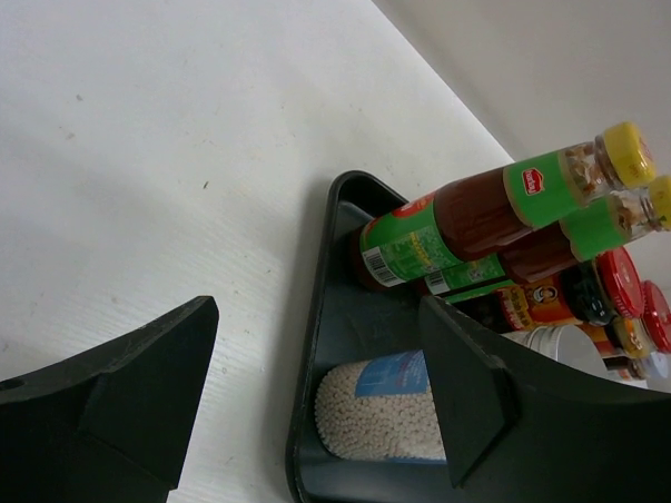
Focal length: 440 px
point [25, 485] camera range:
60 mm
real distance point [637, 102] to point [26, 377]:
689 mm
point [605, 189] camera range:
223 mm
lens-to-point [637, 102] distance:
559 mm
dist point [355, 126] to point [188, 273]:
219 mm
point [26, 377] observed depth:
78 mm
